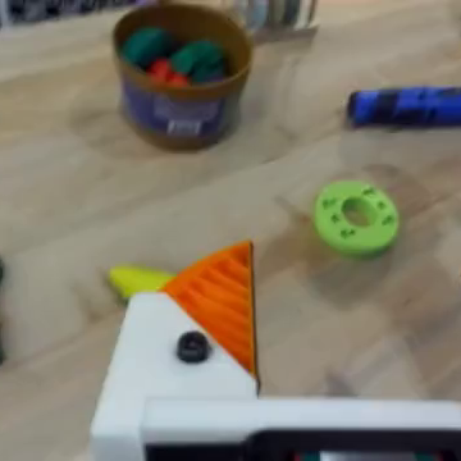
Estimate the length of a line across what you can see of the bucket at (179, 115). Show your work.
Real span ≈ 12.4 cm
Edges: (119, 76), (247, 76)
Span in pixels = 247 − 119 = 128 px
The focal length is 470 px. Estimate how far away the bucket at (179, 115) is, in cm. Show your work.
Distance = focal length × real span ÷ span in pixels = 470 × 12.4 ÷ 128 = 45.5 cm
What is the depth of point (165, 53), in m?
0.507
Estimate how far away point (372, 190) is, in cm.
50.5
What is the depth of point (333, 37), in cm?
69.1
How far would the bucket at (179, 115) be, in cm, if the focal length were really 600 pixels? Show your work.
Distance = focal length × real span ÷ span in pixels = 600 × 12.4 ÷ 128 = 58.1 cm
